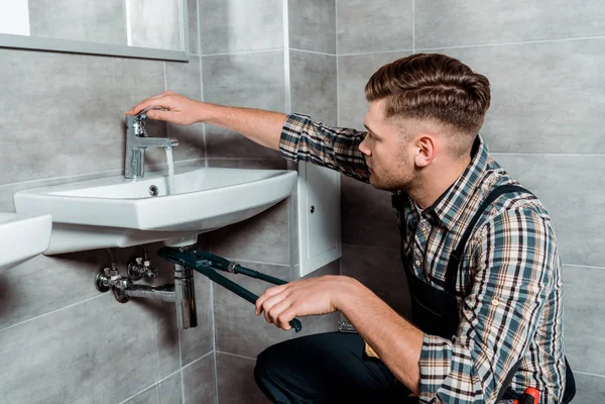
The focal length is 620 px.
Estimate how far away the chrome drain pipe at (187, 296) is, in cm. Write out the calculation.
Opposite edges: (182, 265), (187, 329)
True size: about 17.2 cm
Size in pixels = sqrt((187 - 182)^2 + (329 - 265)^2) = 64 px
Depth = focal length * true size / size in pixels = 620 * 17.2 / 64 = 166.6 cm
